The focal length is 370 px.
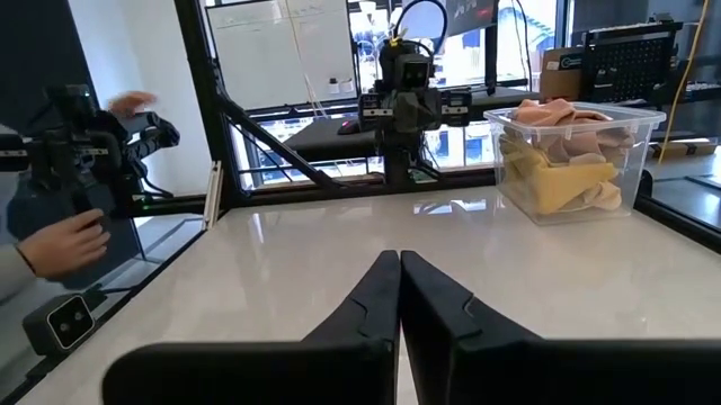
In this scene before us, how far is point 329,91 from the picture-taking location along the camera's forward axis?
338.7cm

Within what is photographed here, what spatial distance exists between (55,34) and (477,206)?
8.479 feet

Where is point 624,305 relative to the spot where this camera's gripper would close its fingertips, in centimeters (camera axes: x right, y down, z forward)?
(25.2, 8.4, 26.1)

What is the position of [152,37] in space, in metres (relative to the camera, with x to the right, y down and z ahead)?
(-1.672, -1.315, 2.861)

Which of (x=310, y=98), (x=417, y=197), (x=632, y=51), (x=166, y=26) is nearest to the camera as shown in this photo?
(x=417, y=197)

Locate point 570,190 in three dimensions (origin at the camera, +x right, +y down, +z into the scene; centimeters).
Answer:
(30.1, -2.1, 53.7)

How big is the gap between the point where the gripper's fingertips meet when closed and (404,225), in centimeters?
50.4

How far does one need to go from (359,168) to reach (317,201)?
15.0cm

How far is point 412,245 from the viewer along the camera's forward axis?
1.765ft

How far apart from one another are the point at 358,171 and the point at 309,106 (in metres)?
2.785

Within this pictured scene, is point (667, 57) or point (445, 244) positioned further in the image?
point (667, 57)

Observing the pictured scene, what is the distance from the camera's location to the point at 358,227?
0.620 meters

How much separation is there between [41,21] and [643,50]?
331.7 cm

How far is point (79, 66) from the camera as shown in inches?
86.74

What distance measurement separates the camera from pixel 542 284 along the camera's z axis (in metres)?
0.419

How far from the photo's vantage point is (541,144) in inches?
19.99

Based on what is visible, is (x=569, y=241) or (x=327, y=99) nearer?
(x=569, y=241)

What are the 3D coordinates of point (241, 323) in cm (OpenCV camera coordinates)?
(-13.8, 13.2, 40.7)

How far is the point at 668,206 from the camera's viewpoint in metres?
0.531

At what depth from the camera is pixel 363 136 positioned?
1101 millimetres

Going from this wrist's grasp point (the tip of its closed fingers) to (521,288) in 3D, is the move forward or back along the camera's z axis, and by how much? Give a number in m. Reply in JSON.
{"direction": "forward", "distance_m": 0.305}

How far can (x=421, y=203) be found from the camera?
69.8cm

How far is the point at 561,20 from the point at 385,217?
11.551 ft

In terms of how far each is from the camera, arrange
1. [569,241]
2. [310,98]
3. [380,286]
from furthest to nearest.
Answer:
[310,98] → [569,241] → [380,286]

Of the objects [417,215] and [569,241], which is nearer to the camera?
[569,241]

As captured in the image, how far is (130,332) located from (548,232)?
556 mm

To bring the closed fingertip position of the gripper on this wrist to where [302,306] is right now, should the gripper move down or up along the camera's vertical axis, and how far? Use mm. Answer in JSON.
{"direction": "down", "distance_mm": 99}
